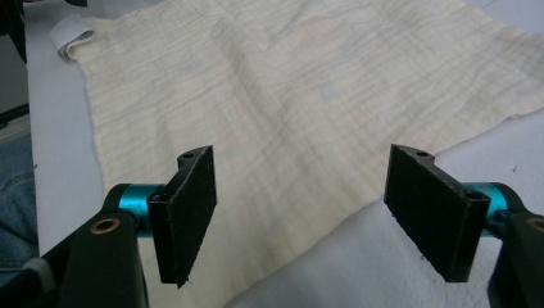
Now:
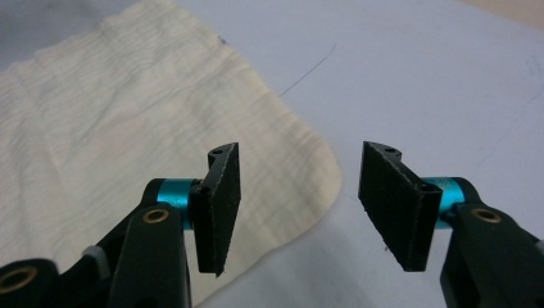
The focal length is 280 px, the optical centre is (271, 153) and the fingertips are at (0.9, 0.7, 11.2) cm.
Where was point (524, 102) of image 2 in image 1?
out of view
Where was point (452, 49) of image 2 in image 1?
out of view
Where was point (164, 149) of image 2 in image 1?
[370, 40]
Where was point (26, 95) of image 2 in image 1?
[218, 5]
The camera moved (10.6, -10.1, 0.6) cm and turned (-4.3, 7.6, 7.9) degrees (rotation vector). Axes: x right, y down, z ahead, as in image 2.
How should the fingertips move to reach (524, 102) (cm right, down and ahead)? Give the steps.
In image 1: out of view, so can't triangulate
Depth by eye ≈ 18.4 cm
Right of the camera ≈ 16.8 cm
Down from the camera ≈ -3.4 cm
From the fingertips = (right, down, depth) - fingertips = (16.8, -3.4, 18.4) - (0.9, 0.7, 11.2) = (15.9, -4.1, 7.2) cm
Between the fingers? no
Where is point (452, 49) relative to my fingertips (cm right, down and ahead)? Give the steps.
In image 1: out of view, so can't triangulate
Depth by eye ≈ 21.4 cm
Right of the camera ≈ 14.0 cm
Down from the camera ≈ -8.1 cm
From the fingertips = (right, down, depth) - fingertips = (14.0, -8.1, 21.4) - (0.9, 0.7, 11.2) = (13.1, -8.8, 10.2) cm
Between the fingers? no
